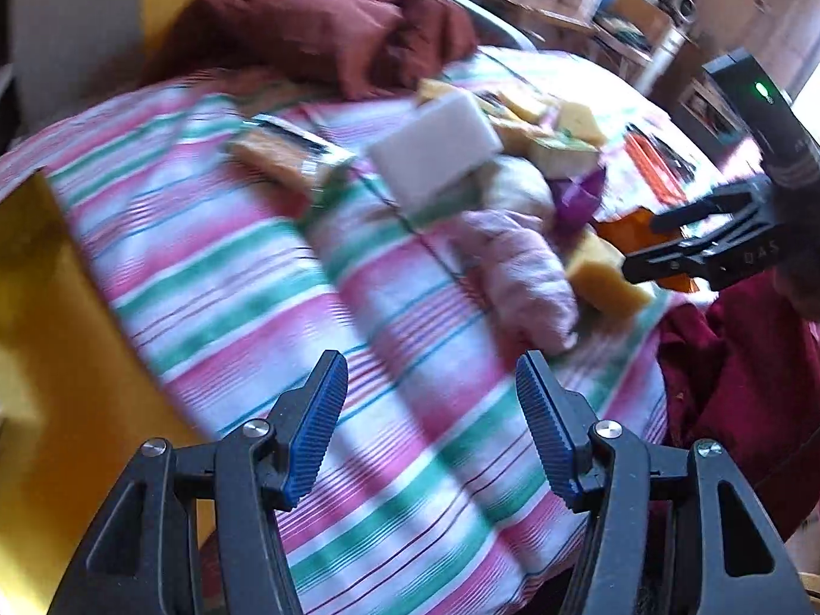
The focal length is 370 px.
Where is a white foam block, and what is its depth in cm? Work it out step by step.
Location: (447, 138)
Endpoints: (413, 118), (456, 180)
Apparent size = sqrt((456 - 413)**2 + (180 - 118)**2) = 75 px
Physical size ~ 5.7 cm
Depth = focal length * physical size / apparent size = 370 * 5.7 / 75 = 28.1 cm
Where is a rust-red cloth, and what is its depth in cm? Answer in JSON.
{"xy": [738, 363], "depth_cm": 18.6}
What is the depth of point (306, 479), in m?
0.073
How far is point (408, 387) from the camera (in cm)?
19.9
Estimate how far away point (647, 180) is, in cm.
43.0
